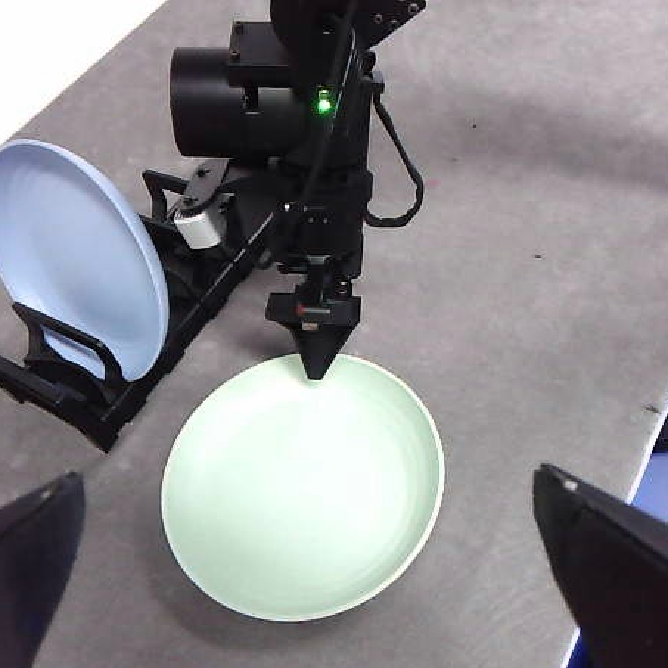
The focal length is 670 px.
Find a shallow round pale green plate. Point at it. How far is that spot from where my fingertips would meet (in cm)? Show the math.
Where the fingertips would meet: pixel (310, 489), depth ≈ 13.3 cm
Shallow round pale green plate: pixel (304, 485), depth ≈ 47.8 cm
Ahead = object depth - fingertip depth = 47.8 - 13.3 = 34.5 cm
Right of the fingertips ≈ -0.4 cm
Down from the fingertips ≈ 6.7 cm
Distance = √(ahead² + right² + down²) = √(34.5² + (-0.4)² + 6.7²) = 35.1 cm
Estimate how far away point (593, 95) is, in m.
0.660
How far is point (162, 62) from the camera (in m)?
0.852
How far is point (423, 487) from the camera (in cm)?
45.1
